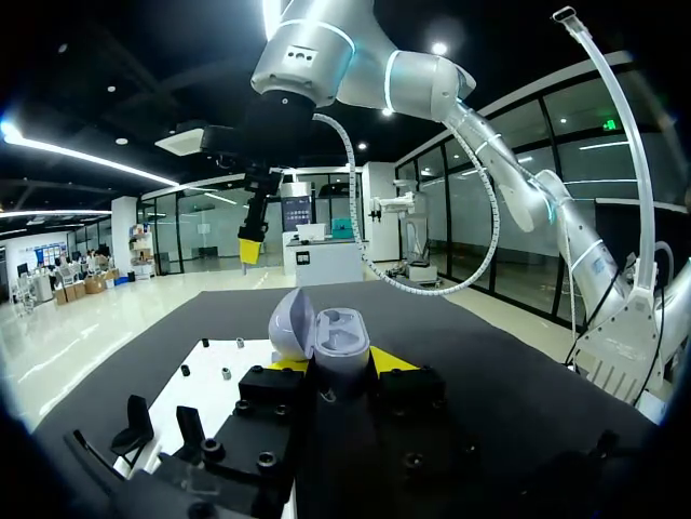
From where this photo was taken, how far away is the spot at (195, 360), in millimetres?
242

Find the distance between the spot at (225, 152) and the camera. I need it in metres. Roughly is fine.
0.18

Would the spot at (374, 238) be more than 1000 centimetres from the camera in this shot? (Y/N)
N.

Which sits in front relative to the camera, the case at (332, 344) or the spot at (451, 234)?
case at (332, 344)

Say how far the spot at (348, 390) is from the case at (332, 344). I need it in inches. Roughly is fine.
1

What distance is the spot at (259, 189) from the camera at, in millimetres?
198

